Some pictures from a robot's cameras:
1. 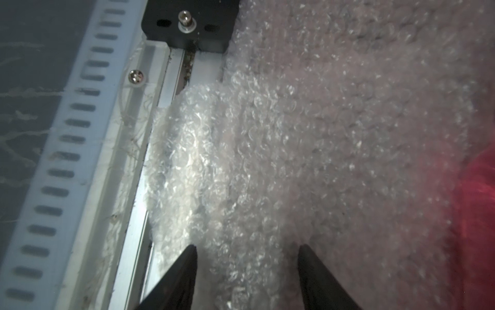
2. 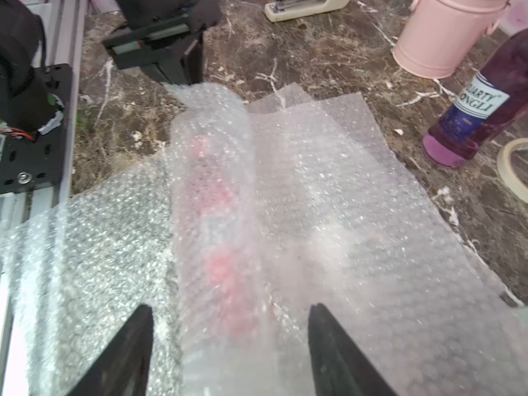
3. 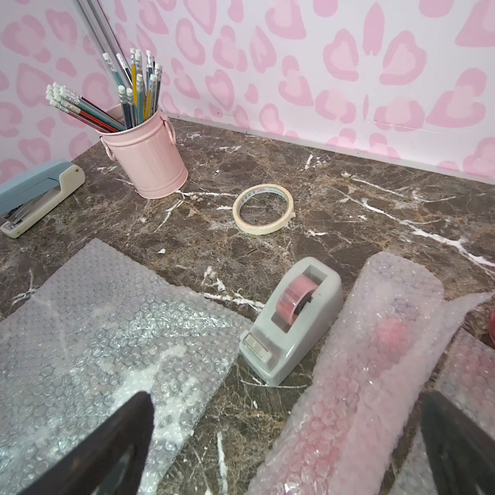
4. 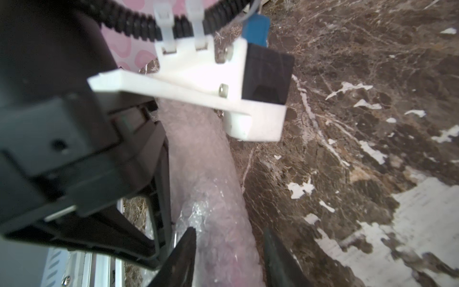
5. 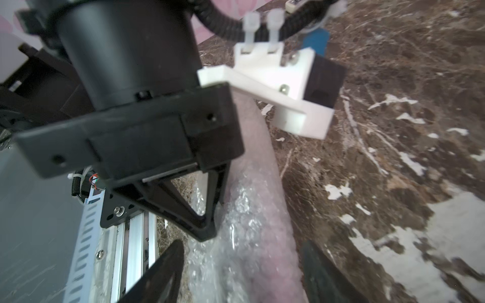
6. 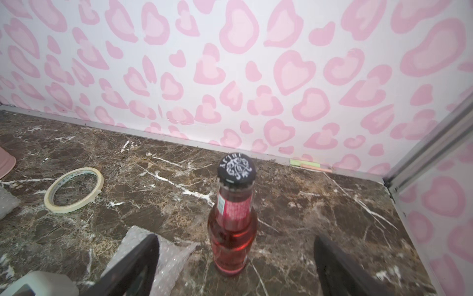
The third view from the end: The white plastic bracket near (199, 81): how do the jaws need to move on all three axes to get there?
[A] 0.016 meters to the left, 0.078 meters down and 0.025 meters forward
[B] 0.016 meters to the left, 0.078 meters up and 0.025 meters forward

[B]

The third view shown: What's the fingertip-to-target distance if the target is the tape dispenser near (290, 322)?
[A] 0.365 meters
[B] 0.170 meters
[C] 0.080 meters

[B]

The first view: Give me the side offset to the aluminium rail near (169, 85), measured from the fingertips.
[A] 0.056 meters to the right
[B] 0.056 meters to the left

[B]

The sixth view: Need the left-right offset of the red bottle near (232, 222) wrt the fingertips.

0.003 meters to the left

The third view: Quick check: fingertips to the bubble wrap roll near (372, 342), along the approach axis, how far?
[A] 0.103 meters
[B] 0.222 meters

[A]

